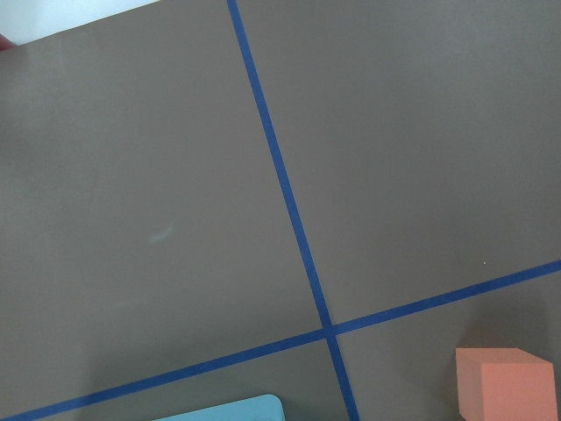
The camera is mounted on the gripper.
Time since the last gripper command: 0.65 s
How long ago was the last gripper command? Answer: 0.65 s
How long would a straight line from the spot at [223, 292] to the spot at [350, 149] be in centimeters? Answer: 19.8 centimeters
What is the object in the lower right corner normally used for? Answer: Stacking, building or play
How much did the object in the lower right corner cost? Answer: The photo can't show what it cost.
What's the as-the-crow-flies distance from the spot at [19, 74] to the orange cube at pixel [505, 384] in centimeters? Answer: 57.7 centimeters
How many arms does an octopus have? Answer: Eight
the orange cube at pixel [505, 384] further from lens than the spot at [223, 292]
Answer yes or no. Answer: no
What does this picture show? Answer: A grey surface crossed by two blue lines, with a salmon-pink block at the lower right, part of a light turquoise object at the bottom and part of a white object at the top left.
